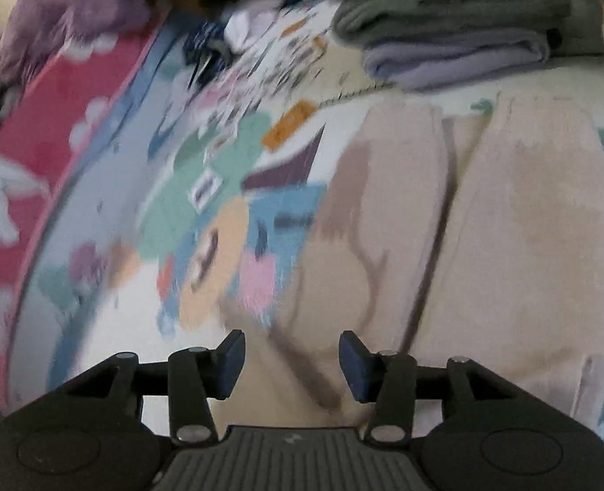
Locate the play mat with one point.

(x=127, y=325)

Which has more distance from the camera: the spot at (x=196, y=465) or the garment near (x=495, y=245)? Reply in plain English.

The garment near (x=495, y=245) is further away.

